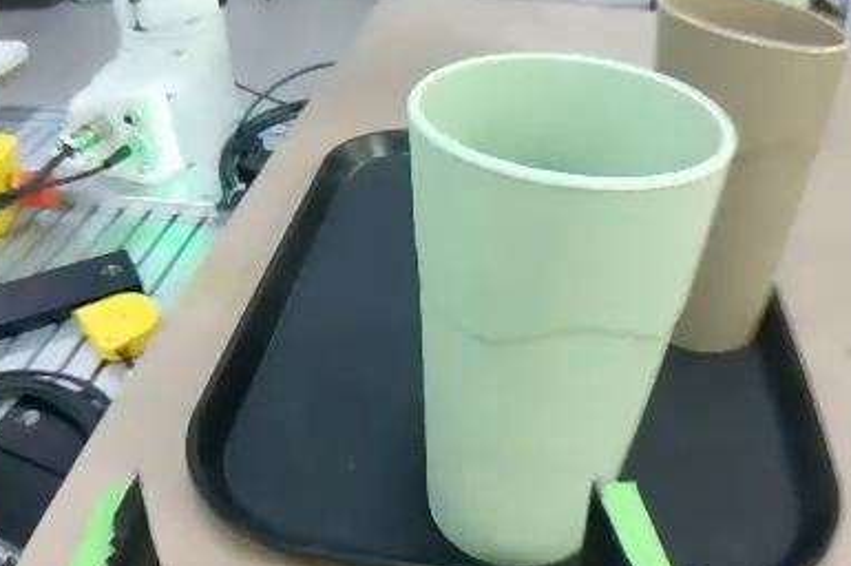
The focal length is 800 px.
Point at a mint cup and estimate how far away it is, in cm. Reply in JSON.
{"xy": [593, 244], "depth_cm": 18.0}
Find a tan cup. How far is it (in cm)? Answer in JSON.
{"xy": [770, 60], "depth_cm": 26.7}
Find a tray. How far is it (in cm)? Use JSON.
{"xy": [303, 427], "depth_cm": 33.1}
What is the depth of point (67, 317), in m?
0.622
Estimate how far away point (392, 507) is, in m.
0.295
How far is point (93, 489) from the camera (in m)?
0.300
